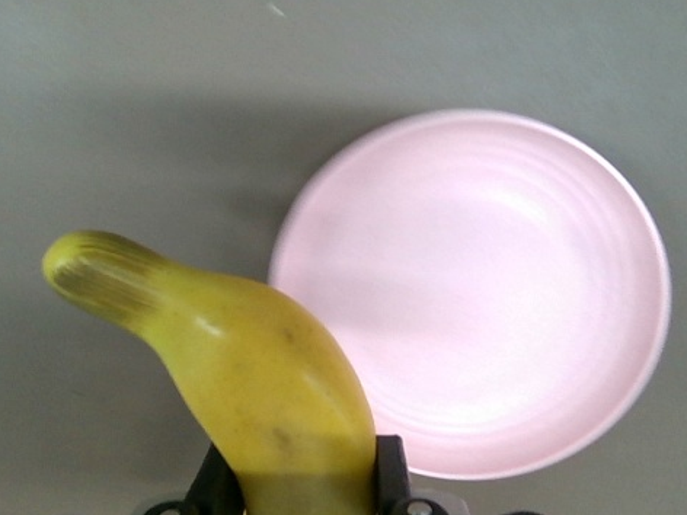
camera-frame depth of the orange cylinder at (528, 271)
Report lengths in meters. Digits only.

Not found.

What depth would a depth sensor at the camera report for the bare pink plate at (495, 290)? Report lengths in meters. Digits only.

0.293

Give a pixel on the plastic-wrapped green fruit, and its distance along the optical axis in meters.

Not in frame.

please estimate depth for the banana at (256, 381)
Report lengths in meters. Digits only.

0.128

